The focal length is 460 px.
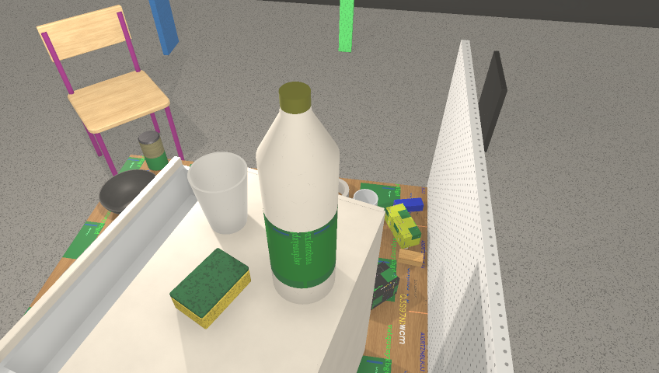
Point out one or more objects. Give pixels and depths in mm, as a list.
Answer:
- box (402, 226): 1301 mm
- cup (219, 177): 702 mm
- can (153, 150): 1454 mm
- block (410, 257): 1264 mm

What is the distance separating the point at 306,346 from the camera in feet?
1.91

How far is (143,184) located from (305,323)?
1030 mm

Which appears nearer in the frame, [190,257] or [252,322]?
[252,322]

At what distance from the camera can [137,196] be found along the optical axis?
0.77m

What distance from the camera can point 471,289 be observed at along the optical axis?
0.74 metres

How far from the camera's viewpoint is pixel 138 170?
4.727 feet

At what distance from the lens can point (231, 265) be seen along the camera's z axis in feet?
2.04

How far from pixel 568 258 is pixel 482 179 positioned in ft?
6.25

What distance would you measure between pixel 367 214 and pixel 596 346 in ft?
6.09

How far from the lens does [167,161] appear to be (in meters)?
1.53

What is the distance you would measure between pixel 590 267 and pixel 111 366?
2.40m

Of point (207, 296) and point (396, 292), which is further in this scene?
point (396, 292)

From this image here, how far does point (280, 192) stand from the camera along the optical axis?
469 millimetres

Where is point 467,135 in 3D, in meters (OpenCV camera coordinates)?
(0.272, -0.100, 0.912)

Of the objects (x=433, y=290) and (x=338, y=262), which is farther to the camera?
(x=433, y=290)

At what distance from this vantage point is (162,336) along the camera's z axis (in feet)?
1.93

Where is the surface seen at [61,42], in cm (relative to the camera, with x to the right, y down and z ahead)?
(-137.8, -74.2, 237.8)
